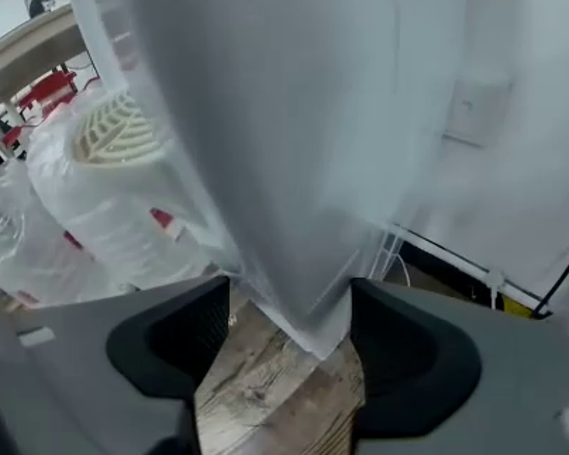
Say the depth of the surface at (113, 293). That's 47.2cm.
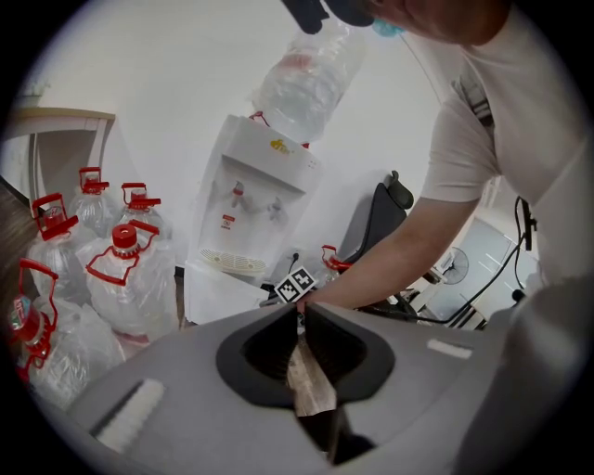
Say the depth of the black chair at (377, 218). That's 76.5cm.
